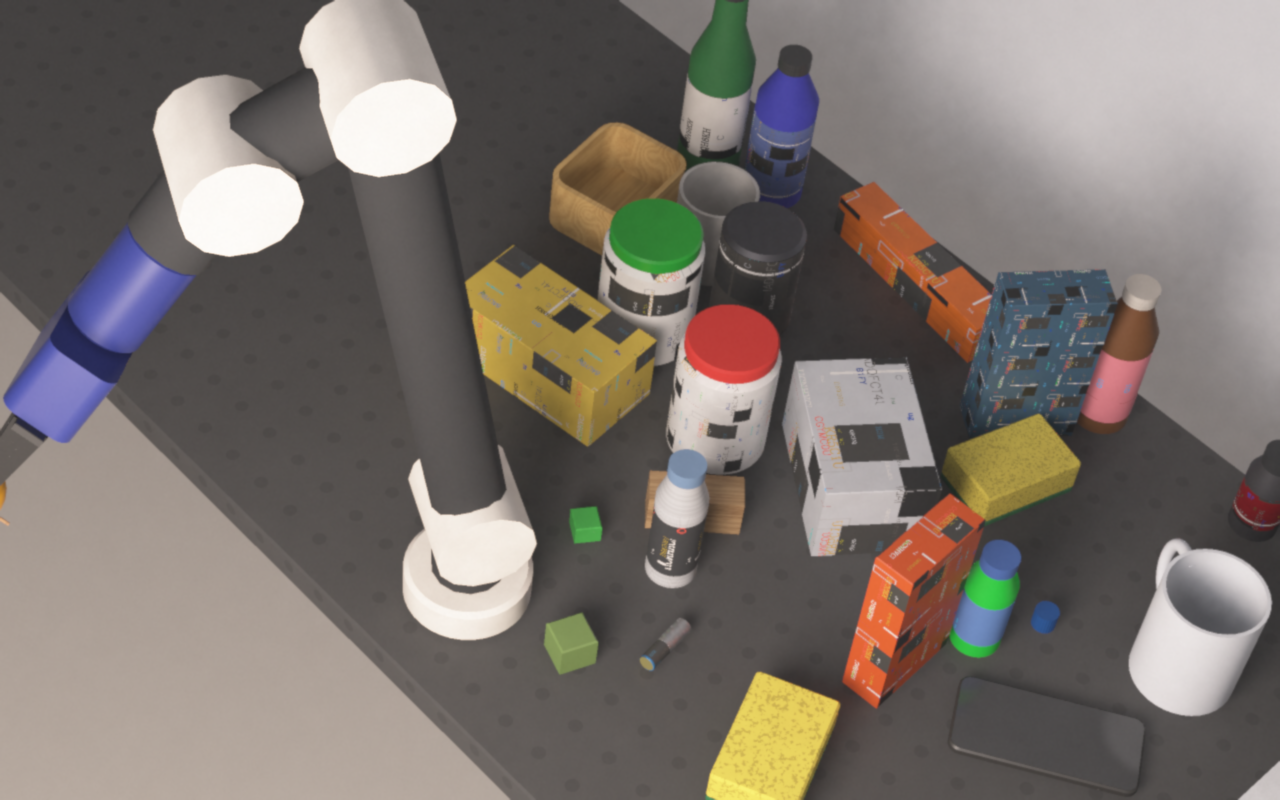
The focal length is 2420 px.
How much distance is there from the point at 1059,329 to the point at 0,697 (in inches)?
58.35

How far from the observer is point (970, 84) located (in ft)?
8.21

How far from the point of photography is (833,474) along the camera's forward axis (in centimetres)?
195.3

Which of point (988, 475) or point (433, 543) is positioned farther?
point (988, 475)

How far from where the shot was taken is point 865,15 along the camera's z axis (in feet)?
8.44

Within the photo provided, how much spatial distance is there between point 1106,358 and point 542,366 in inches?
18.84

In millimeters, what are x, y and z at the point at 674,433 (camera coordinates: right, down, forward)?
(29, 28, 2038)

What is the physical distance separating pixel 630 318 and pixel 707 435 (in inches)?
5.36

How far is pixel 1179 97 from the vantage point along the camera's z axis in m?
2.30

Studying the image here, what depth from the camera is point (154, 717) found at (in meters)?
2.90

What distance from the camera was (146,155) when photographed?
7.348 feet

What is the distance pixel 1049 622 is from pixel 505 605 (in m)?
0.44

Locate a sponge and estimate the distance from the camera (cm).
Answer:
[1010,469], 203.3 cm

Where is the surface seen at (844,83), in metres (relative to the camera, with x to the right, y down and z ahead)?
(0.224, -0.347, 2.652)

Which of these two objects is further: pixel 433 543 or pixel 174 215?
pixel 433 543

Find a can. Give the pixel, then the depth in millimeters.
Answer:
(760, 260), 2072 millimeters

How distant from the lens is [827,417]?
6.538 ft

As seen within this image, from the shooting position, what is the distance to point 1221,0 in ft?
7.22
